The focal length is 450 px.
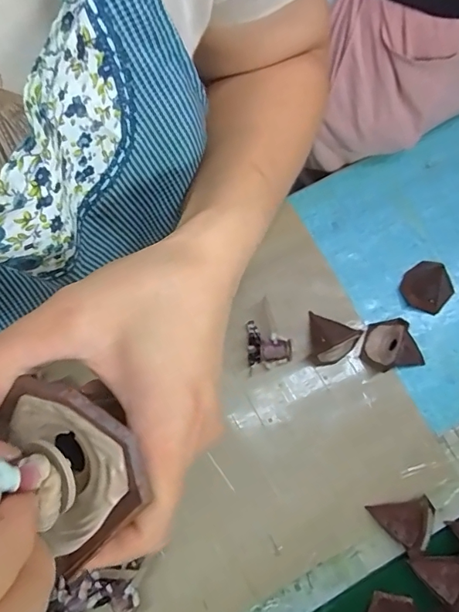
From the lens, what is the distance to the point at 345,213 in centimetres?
61.8

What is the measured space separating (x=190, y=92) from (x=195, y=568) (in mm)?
492

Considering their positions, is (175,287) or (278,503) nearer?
(175,287)

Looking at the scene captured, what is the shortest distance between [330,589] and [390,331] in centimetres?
30.0

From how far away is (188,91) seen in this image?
22.3cm

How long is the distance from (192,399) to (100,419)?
32 mm

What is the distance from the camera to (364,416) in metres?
0.55

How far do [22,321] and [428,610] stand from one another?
562mm

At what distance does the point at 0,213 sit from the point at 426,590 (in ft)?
1.90

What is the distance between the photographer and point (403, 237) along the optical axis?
0.62m

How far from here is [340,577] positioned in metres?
0.51

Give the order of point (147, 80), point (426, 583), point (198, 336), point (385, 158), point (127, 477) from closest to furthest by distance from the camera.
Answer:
point (127, 477) → point (198, 336) → point (147, 80) → point (426, 583) → point (385, 158)

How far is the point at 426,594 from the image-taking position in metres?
0.51

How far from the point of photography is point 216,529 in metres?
0.52

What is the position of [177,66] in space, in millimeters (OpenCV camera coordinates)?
(-24, -110, 209)

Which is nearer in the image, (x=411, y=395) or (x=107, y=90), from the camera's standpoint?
(x=107, y=90)

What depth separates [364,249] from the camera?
23.96 inches

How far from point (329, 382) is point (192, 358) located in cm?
42.0

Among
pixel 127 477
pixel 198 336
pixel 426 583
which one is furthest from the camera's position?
pixel 426 583

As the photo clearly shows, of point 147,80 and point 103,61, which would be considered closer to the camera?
point 103,61

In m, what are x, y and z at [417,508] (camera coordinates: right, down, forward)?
(0.206, 0.221, 0.496)

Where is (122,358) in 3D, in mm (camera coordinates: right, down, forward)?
(-39, 19, 164)

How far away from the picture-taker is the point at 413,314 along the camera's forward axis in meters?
0.59
